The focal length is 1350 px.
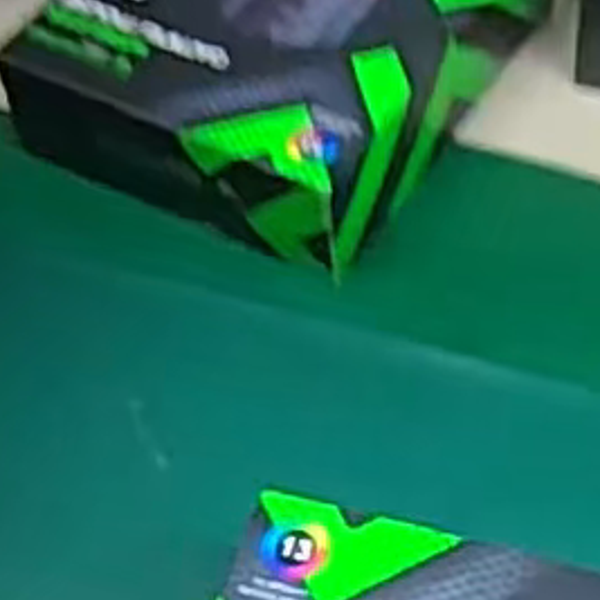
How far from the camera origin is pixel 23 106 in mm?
542

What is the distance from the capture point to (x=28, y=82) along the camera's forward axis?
21.03 inches

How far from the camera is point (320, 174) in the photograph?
478mm

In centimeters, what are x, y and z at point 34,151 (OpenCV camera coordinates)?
(-10.5, -5.9, 54.4)

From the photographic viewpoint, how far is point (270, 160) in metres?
0.484

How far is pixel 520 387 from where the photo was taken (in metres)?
0.451

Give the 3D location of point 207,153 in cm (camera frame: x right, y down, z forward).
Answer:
(-3.4, -5.3, 49.8)

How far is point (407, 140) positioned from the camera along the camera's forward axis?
516 millimetres

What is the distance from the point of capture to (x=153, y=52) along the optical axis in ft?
1.734

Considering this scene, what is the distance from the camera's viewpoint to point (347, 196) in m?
0.491

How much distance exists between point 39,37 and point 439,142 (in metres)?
0.163

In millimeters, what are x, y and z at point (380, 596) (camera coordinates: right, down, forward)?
(22, 79, 357)

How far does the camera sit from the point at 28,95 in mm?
537
